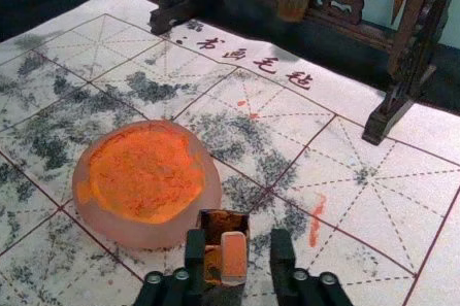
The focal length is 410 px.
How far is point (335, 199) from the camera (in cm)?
25.3
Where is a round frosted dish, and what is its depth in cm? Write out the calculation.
Position in the image: (144, 179)
Endpoints: (96, 231), (195, 137)
Span in the image = sqrt((195 - 96)^2 + (231 - 137)^2) = 137 px
Actual span ≈ 8.8 cm
Depth = focal length * actual span / span in the image = 410 * 8.8 / 137 = 26.3 cm
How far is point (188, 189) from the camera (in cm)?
24.9
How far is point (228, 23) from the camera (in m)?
0.43
